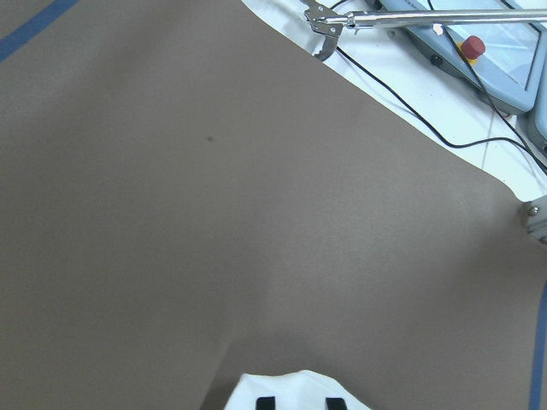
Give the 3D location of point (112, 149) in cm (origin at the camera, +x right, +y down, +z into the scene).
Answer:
(-9.0, -3.2, 22.1)

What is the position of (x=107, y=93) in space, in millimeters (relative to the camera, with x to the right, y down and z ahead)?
(-97, -66, 232)

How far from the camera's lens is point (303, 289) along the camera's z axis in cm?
23.3

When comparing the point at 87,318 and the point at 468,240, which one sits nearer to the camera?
the point at 87,318

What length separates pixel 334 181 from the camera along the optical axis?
0.271 metres

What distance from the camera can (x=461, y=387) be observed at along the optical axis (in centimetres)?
24.8

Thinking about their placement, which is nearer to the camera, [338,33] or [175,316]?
[175,316]

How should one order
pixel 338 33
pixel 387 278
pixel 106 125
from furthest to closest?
pixel 338 33 → pixel 387 278 → pixel 106 125

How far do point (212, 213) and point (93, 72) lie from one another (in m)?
0.109

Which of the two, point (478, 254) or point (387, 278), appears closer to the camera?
point (387, 278)

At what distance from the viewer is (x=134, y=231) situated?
20.9cm

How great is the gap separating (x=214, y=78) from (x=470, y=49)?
0.395m

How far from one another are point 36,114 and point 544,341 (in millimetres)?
366

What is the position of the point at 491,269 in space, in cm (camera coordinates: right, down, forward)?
(16.1, 4.6, 29.5)

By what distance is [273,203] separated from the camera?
0.246m

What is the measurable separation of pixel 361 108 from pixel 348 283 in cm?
13.9

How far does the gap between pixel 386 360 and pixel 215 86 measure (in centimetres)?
20.2

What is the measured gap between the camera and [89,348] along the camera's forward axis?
0.182 metres

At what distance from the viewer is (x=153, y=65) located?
25.1 centimetres

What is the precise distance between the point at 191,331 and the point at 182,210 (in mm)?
66

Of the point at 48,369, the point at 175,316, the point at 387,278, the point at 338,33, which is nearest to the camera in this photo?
the point at 48,369

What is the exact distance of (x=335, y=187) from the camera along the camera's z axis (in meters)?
0.269

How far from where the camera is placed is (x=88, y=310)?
0.614 feet
